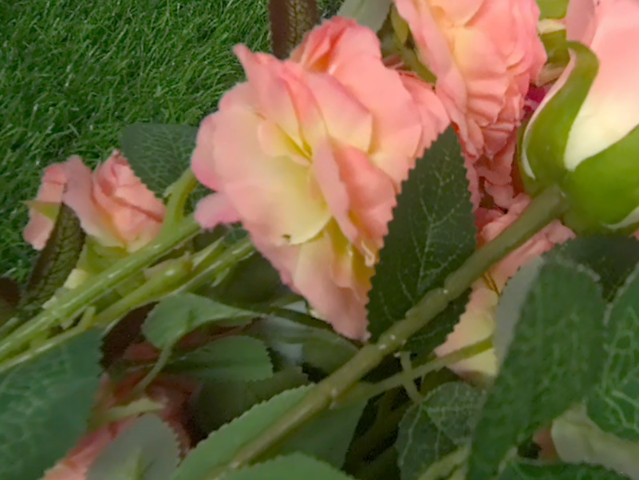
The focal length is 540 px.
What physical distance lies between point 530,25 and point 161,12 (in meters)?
0.243

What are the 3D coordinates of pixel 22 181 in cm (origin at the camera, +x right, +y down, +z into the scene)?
(-11.3, -2.2, 25.4)

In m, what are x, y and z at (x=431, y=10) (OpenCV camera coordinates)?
(0.027, -0.051, 0.124)

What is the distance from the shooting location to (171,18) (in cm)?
31.2

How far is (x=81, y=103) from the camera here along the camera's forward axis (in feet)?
0.922

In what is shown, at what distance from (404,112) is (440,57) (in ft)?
0.067

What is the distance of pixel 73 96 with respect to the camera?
0.283 meters

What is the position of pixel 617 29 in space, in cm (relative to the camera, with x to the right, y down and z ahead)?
(6.4, -4.3, 10.3)

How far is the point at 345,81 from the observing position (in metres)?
0.113

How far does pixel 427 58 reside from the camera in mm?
122

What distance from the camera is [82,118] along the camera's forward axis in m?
0.273

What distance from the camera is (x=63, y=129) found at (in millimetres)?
272

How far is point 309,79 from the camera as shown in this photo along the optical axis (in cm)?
11.1

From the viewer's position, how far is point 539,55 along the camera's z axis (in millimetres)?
124
